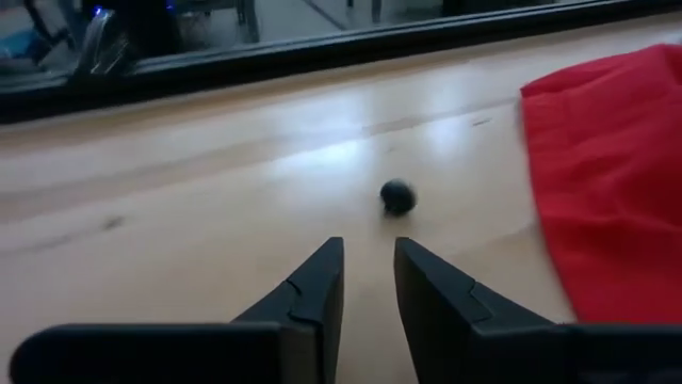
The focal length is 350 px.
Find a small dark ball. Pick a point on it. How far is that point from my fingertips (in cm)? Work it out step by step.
Where the fingertips would meet: pixel (375, 255), depth ≈ 11.0 cm
Small dark ball: pixel (399, 196), depth ≈ 14.6 cm
Ahead = object depth − fingertip depth = 14.6 − 11.0 = 3.6 cm
Right of the fingertips ≈ 1.3 cm
Down from the fingertips ≈ -1.8 cm
Total distance = √(ahead² + right² + down²) = √(3.6² + 1.3² + (-1.8)²) = 4.2 cm
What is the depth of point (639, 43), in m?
0.32
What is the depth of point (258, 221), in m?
0.15
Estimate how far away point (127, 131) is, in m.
0.20
